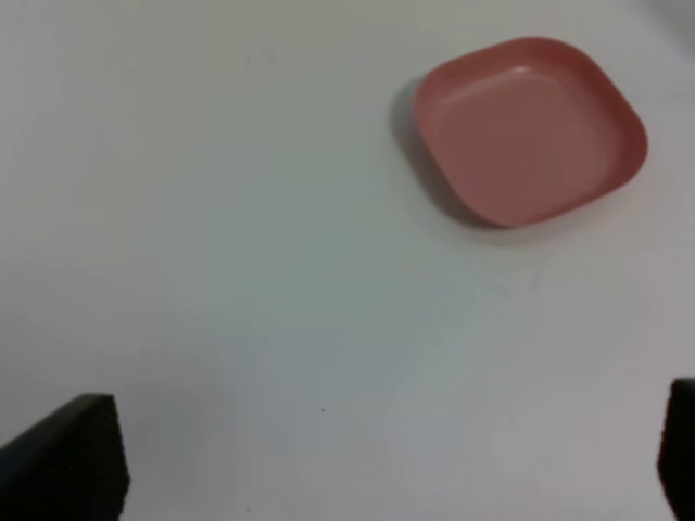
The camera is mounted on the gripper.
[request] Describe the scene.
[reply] A shallow, reddish-pink dish with rounded corners sits empty on a plain whitish surface. Two dark gripper fingers show at the lower left and right edges of the view.
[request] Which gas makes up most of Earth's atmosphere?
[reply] Nitrogen
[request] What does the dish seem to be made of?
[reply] It seems to be made of plastic.
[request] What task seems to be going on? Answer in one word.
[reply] Unclear
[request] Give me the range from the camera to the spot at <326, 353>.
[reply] 36.0 cm.
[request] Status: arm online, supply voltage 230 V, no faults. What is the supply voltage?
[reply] 230 V
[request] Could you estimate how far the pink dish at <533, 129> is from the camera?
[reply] 43.8 cm.
